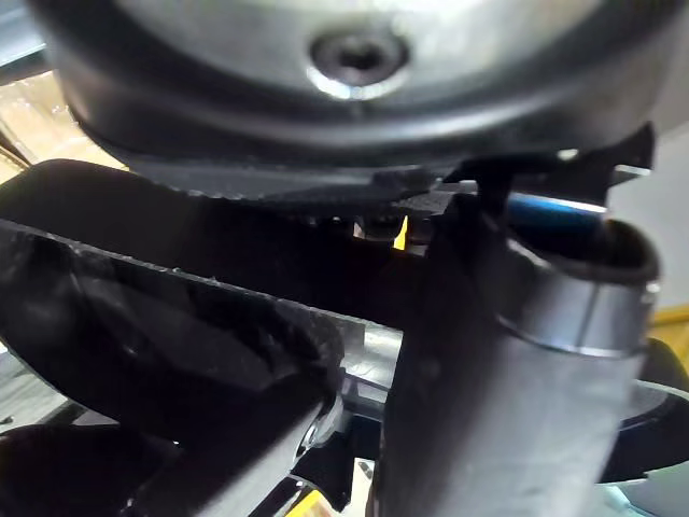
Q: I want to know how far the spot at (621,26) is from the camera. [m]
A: 0.037 m.
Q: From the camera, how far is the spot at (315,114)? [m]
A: 0.046 m.
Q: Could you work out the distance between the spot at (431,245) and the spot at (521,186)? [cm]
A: 2.7 cm.
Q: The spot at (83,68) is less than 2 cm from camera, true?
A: Nope.
